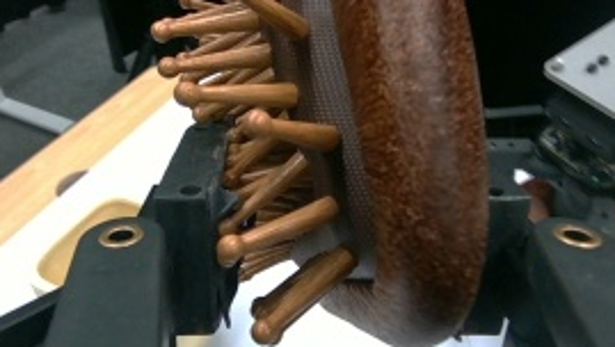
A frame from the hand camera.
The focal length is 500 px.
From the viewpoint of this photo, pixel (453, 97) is 6 cm away.
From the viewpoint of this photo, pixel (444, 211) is 7 cm away.
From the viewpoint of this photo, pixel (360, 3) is 7 cm away.
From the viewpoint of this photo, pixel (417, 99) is 6 cm away.
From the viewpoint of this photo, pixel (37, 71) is 192 cm away.
